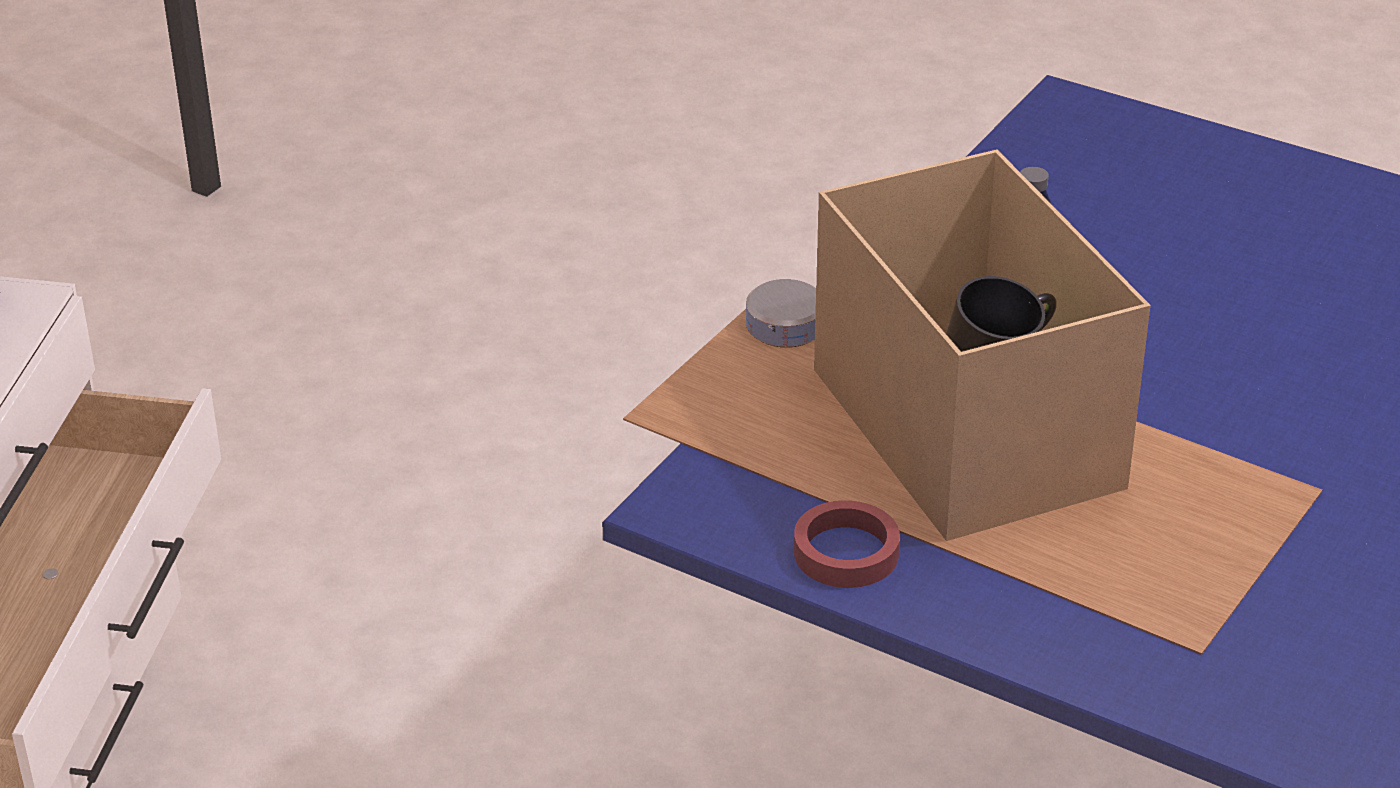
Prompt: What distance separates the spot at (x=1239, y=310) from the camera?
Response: 2.76 m.

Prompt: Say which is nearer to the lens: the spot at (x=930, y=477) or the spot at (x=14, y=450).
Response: The spot at (x=930, y=477).

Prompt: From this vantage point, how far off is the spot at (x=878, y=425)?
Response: 2.55 m.

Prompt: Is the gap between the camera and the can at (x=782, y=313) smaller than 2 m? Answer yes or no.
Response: No.

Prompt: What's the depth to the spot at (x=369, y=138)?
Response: 4.60 m.

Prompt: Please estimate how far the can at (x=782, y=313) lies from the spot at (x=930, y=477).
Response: 0.32 m.

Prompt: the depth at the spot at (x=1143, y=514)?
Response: 2.49 m.

